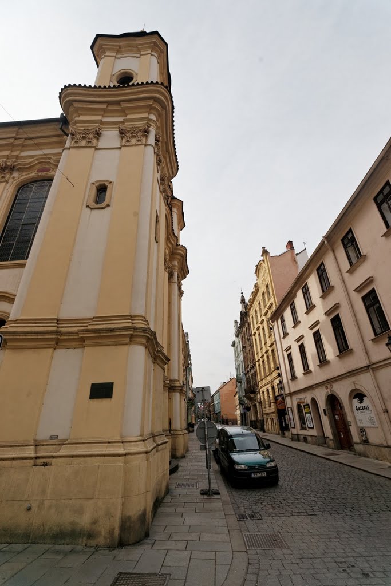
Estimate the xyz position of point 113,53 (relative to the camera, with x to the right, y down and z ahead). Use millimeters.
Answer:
(-3892, -11390, 13234)

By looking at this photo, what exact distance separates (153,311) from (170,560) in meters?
5.58

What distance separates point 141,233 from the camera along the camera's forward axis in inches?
311

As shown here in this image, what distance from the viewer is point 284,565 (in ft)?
14.2

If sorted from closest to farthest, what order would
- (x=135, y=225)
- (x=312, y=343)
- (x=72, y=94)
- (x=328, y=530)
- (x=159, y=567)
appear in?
1. (x=159, y=567)
2. (x=328, y=530)
3. (x=135, y=225)
4. (x=72, y=94)
5. (x=312, y=343)

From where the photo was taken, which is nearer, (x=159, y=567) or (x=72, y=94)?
(x=159, y=567)

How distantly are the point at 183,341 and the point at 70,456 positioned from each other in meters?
29.0

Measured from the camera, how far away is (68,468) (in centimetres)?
544

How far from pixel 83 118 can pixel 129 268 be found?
6860 mm

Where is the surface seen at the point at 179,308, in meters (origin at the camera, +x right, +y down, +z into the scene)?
(-1.14, 1.08, 19.88)

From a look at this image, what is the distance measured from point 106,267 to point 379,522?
27.8 ft

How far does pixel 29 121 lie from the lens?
11672 mm

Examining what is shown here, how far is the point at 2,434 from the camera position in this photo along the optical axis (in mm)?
5852

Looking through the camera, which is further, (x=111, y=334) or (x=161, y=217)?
(x=161, y=217)

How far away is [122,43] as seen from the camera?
13398mm

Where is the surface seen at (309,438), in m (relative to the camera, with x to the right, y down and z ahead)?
(7.87, 10.06, 19.22)

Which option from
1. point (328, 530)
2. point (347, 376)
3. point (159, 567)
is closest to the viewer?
point (159, 567)

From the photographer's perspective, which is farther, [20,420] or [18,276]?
[18,276]

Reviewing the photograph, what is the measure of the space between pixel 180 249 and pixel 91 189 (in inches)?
410

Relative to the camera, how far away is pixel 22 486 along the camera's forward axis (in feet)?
17.7

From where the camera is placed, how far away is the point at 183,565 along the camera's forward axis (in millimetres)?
4250

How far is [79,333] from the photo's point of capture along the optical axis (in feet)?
21.7

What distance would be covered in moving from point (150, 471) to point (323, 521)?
389 cm
